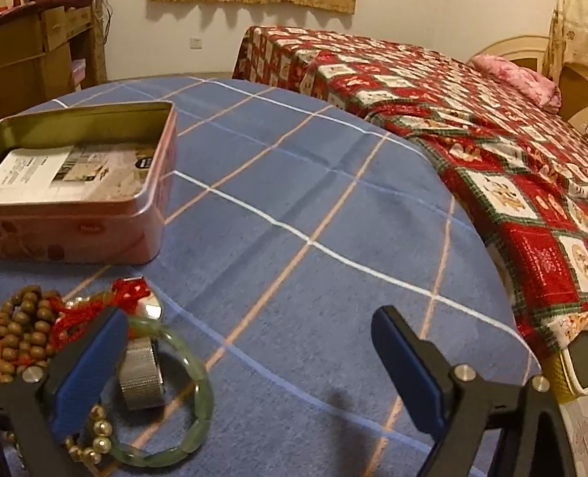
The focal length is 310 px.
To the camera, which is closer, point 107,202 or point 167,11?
point 107,202

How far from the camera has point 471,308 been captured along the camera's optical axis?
7.04 inches

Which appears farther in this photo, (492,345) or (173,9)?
(173,9)

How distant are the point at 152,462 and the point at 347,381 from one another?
0.321 ft

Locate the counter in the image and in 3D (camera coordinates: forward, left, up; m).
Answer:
(307, 201), at (0.242, -0.011, 0.029)

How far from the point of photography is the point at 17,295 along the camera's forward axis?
116mm

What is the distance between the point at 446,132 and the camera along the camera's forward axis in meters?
0.41

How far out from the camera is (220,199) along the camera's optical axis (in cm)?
22.9

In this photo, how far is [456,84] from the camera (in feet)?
2.80

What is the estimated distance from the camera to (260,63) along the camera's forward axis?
3.558ft

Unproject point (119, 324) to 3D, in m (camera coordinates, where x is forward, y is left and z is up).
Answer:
(0.091, 0.059, -0.031)

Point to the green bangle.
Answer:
(196,413)

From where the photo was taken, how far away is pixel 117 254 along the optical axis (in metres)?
0.16

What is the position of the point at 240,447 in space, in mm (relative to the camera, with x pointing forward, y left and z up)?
(111, 20, -92)

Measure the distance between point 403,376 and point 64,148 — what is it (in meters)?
0.34

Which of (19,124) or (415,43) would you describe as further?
(415,43)

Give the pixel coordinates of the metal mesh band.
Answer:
[140, 377]

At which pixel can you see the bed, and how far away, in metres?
(484, 141), 0.397 metres

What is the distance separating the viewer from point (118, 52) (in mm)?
1670

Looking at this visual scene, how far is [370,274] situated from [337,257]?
0.96 inches

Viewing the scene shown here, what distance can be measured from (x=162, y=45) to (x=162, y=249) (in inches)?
89.83
